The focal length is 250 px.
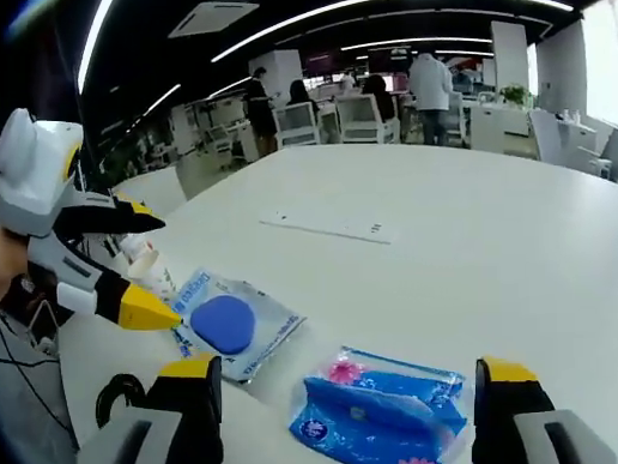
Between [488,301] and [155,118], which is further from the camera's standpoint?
[155,118]

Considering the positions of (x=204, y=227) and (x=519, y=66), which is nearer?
(x=204, y=227)

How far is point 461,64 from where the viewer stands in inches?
142.40

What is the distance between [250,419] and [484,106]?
9.866 ft

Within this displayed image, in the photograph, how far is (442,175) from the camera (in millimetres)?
553

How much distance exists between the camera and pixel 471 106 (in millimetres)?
2017

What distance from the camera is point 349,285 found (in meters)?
0.32

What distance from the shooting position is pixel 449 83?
6.190 feet

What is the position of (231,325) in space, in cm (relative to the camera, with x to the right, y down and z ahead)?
(-9.9, 11.3, 29.0)

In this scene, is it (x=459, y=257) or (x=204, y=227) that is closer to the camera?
(x=459, y=257)

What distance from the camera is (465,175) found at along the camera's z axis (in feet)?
1.76

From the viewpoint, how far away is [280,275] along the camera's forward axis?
0.37m

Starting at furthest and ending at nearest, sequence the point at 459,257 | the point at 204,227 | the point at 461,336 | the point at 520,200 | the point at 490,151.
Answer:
the point at 490,151, the point at 204,227, the point at 520,200, the point at 459,257, the point at 461,336

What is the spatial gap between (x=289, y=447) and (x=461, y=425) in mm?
144

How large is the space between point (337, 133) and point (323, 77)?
870 millimetres

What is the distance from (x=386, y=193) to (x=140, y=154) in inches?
231.00

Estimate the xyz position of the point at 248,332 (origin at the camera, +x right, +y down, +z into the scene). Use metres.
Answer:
(-0.074, 0.116, 0.276)

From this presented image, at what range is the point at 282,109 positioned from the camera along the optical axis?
8.558 feet

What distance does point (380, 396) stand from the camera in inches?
6.23

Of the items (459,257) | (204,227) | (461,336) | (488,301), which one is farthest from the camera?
(204,227)

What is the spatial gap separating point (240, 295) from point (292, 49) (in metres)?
6.16

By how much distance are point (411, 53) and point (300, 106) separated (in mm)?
1510

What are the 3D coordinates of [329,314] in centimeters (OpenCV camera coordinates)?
(2.3, 9.7, 28.5)
